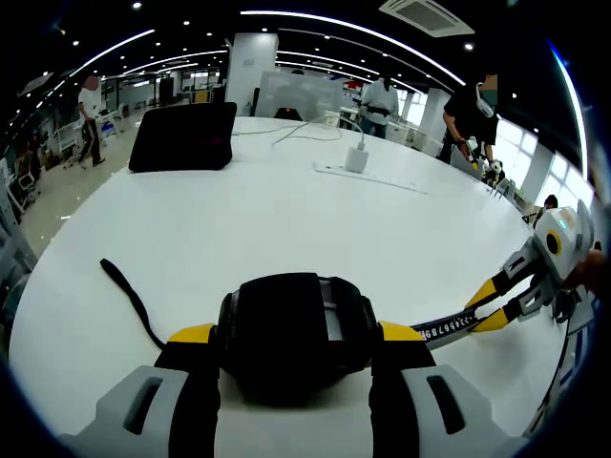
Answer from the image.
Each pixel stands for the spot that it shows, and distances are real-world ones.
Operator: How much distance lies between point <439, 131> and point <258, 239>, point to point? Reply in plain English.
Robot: ~618.1 cm
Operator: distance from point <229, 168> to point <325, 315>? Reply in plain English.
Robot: About 36.6 cm, straight-line.
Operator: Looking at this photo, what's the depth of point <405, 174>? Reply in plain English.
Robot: It's roughly 53.5 cm from the lens.
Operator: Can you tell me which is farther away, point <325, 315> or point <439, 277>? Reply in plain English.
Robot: Point <439, 277> lies farther out.
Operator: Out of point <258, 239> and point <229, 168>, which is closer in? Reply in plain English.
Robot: Point <258, 239>, it seems.
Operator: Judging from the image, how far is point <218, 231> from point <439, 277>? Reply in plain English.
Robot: That's roughly 29.8 cm.
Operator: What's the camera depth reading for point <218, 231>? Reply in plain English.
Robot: I'd estimate 23.4 cm.
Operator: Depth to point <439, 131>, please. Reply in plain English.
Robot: Looks like 409.2 cm.
